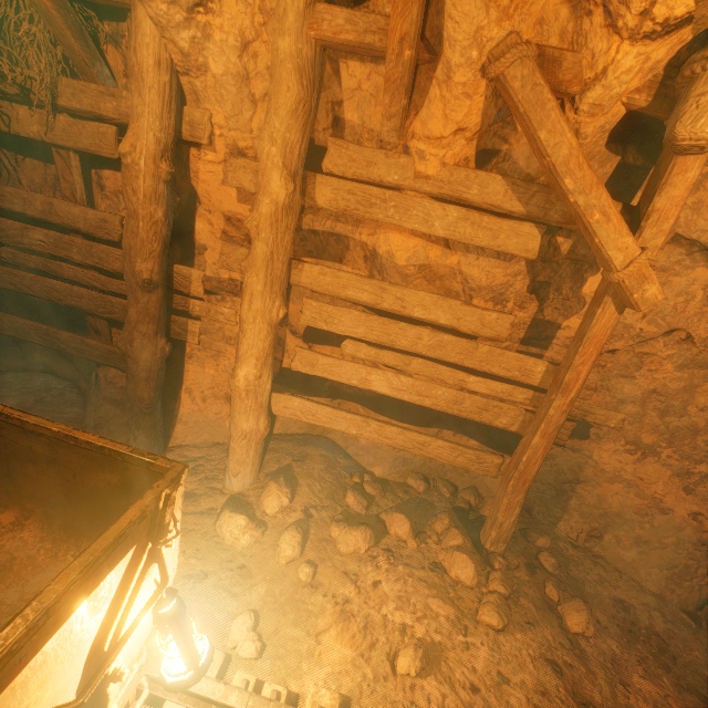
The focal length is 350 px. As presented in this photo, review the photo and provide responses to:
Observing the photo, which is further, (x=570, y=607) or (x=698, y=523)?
(x=698, y=523)

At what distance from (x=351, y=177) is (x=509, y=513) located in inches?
128

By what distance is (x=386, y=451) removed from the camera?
14.2 feet

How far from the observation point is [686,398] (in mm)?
3295

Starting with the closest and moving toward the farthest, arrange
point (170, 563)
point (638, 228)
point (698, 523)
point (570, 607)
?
1. point (170, 563)
2. point (638, 228)
3. point (570, 607)
4. point (698, 523)

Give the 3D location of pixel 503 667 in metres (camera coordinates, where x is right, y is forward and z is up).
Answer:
(1.08, 2.55, -2.26)

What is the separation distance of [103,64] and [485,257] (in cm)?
368

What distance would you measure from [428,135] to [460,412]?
2.30 metres

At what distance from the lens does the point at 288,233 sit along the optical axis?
2.82 m

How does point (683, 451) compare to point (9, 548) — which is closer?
point (9, 548)

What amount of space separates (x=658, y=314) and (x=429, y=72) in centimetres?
275

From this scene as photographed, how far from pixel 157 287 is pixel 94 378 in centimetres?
170

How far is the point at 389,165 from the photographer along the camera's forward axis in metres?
2.76

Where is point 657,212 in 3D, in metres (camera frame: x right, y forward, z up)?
(2.00, 2.33, 0.93)

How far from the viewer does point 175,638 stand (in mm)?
1516

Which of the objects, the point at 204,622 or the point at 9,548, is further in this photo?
the point at 204,622

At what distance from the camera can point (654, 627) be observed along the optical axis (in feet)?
10.5

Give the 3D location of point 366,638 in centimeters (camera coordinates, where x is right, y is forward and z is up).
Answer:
(9, 259, -208)

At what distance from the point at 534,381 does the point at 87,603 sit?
320cm

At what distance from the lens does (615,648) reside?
3041 mm

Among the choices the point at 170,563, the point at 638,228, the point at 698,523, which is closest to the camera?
the point at 170,563

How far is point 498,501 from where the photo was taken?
132 inches

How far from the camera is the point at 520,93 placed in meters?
2.14
